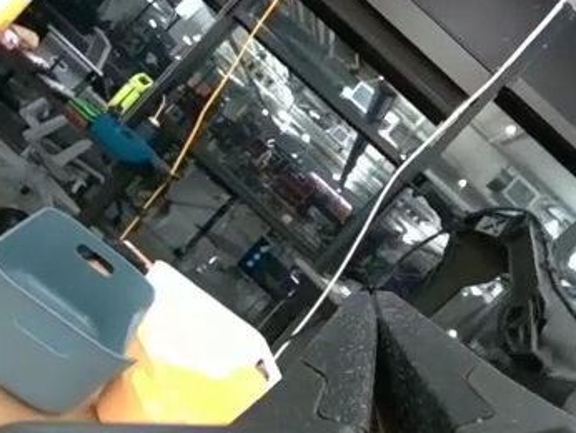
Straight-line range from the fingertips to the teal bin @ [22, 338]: 38 cm.
